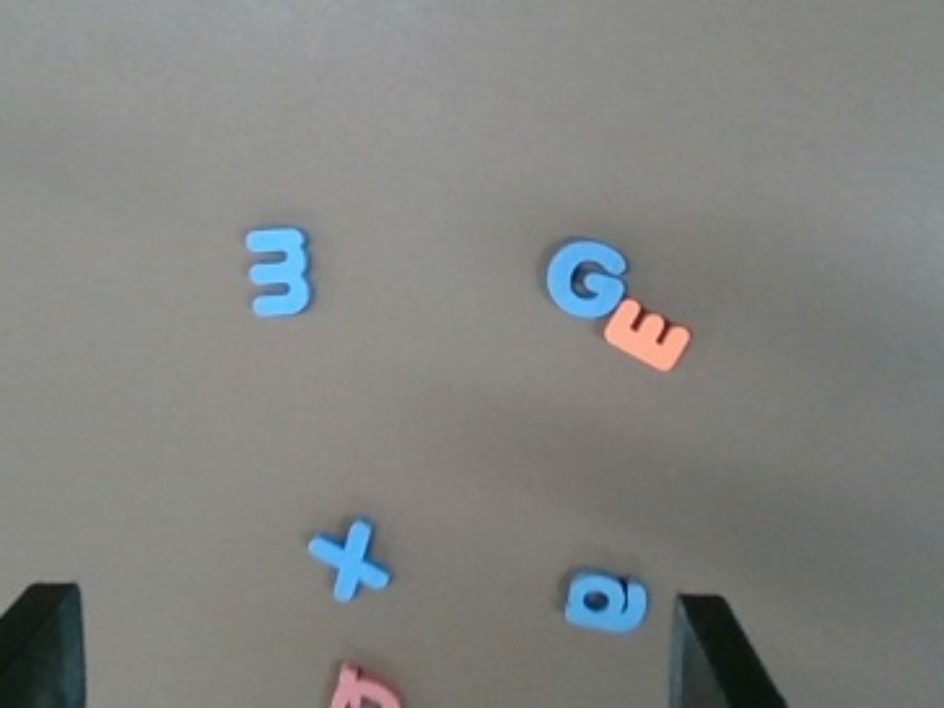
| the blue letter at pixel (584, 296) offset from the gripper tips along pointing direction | 26.3 centimeters |
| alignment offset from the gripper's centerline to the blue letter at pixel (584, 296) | 7.0 centimeters to the right / 2.5 centimeters up |
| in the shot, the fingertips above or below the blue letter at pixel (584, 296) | below |
